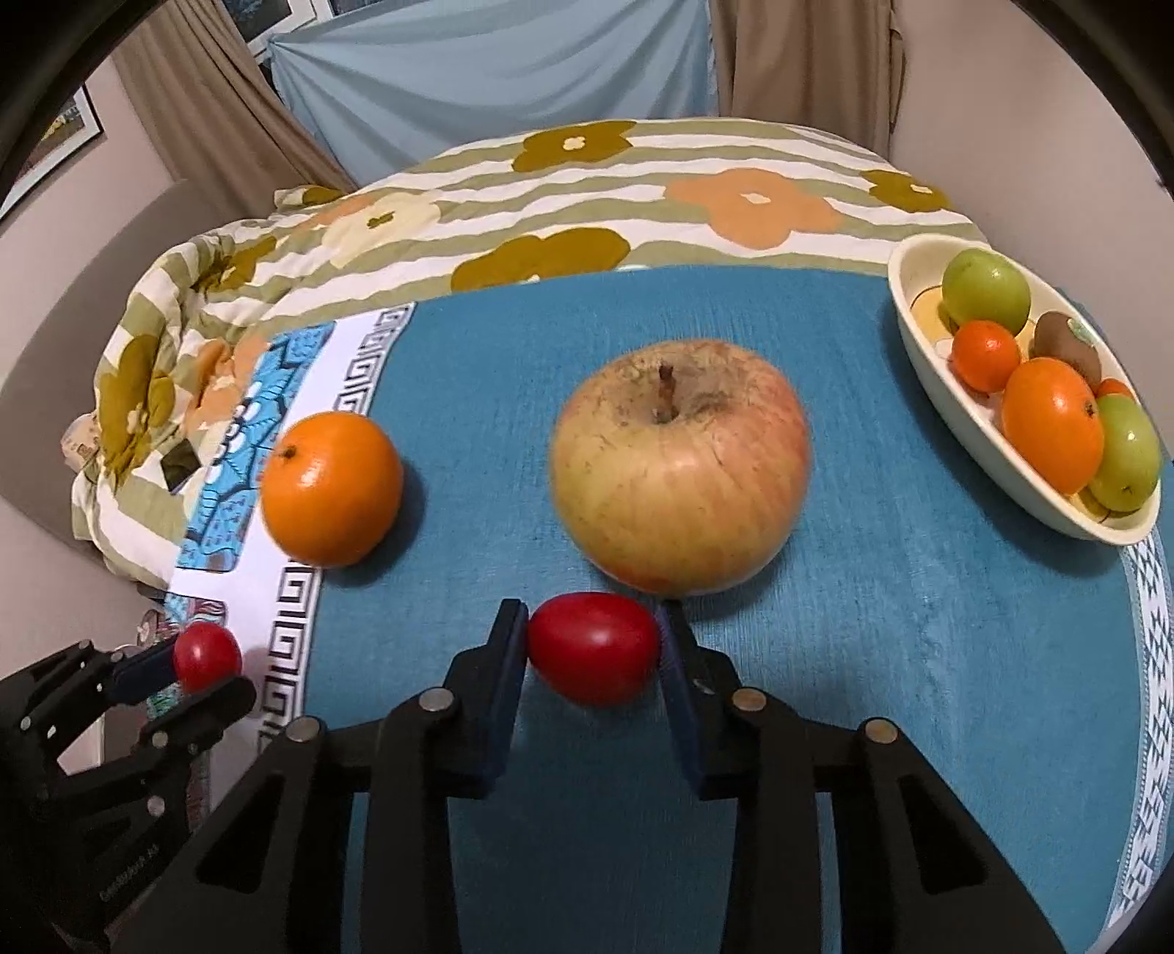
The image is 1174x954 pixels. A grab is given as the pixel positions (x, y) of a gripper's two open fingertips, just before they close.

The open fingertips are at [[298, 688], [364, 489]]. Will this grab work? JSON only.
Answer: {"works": false, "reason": "finger_hits_object"}

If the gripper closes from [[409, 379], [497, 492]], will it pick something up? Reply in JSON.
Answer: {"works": false, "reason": "misses"}

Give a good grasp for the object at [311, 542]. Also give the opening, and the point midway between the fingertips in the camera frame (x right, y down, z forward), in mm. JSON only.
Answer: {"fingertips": [[282, 585], [404, 419]], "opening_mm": 84, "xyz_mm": [-96, -1, 157]}

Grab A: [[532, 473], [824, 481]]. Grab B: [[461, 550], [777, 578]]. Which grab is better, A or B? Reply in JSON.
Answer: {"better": "A", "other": "slips"}

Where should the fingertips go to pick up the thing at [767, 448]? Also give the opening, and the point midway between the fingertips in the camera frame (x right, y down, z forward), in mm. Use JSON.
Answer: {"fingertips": [[526, 469], [831, 485]], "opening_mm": 90, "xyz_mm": [26, -7, 124]}

